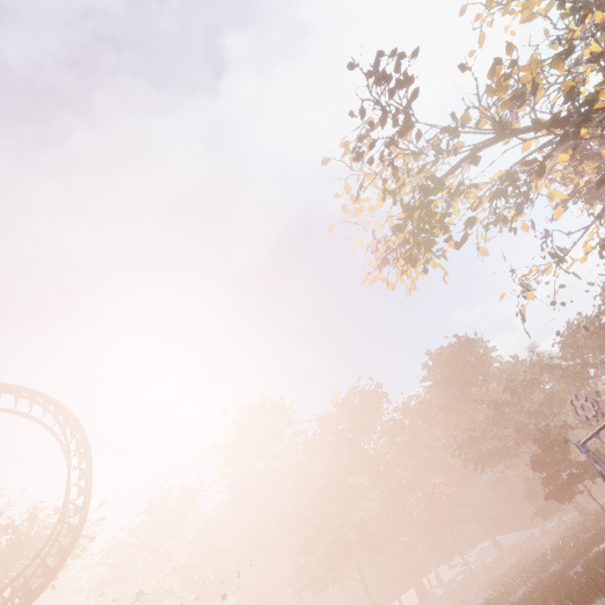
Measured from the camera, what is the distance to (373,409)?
7230 cm

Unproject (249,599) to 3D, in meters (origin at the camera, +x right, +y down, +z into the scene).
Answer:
(-7.30, 43.24, 57.95)

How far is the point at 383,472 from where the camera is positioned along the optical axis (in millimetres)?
58261

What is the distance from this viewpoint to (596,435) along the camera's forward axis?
45.0 feet

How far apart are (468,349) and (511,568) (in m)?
28.2

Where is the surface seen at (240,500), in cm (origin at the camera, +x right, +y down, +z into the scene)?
(-872, 2878, 5730)

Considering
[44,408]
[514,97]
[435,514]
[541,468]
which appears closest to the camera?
[514,97]

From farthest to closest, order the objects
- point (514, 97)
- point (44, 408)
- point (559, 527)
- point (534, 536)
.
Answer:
point (534, 536) → point (559, 527) → point (44, 408) → point (514, 97)

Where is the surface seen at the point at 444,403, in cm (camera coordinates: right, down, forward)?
(2246, 1569, 5753)

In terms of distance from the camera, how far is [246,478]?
67464mm

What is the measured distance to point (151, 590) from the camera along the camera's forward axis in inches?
1819

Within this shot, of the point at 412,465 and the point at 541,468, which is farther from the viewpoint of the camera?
the point at 412,465

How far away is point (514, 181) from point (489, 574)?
234 feet

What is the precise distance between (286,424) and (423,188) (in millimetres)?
60121

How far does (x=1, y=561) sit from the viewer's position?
23148mm

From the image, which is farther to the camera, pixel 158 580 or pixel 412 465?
pixel 412 465

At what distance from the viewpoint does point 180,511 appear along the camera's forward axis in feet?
180

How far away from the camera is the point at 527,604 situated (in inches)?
1007

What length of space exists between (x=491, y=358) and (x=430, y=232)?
42461mm

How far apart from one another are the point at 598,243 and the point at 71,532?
1347 inches

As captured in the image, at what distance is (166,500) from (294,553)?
2008 centimetres

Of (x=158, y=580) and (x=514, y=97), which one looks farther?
(x=158, y=580)

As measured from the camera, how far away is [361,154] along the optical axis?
22.7 meters
